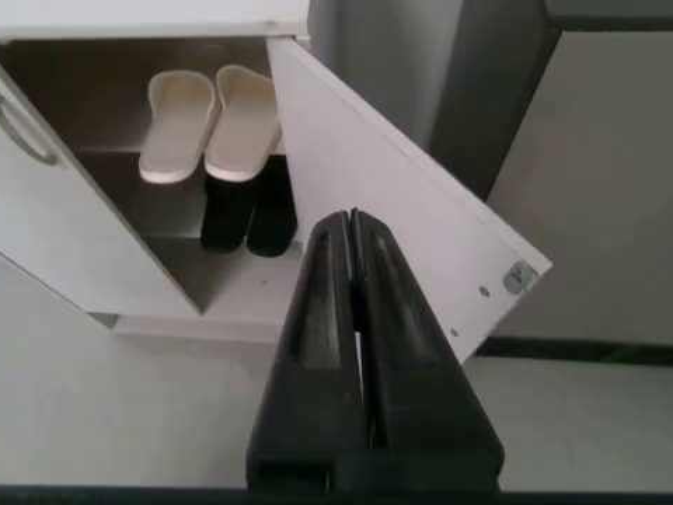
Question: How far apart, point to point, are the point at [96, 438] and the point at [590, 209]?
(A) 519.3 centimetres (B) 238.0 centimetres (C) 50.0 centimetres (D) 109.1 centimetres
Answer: (D) 109.1 centimetres

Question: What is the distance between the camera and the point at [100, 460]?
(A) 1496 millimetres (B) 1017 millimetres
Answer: (B) 1017 millimetres

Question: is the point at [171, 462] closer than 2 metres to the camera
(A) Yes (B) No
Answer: (A) Yes

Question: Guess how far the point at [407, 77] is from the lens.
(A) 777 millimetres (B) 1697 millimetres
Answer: (A) 777 millimetres

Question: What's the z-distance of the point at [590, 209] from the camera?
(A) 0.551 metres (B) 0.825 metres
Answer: (A) 0.551 metres

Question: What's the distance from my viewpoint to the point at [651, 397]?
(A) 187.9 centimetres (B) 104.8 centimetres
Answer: (B) 104.8 centimetres

